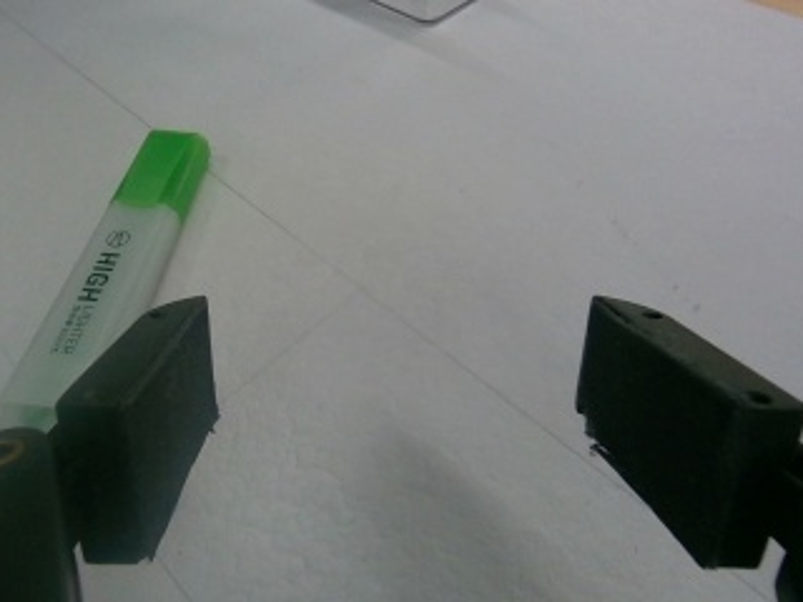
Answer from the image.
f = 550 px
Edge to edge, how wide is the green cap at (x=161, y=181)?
About 0.022m
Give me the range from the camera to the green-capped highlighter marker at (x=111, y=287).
About 0.157m
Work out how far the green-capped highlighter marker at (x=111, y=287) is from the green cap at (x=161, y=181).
About 0.046m
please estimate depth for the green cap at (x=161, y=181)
About 0.185m
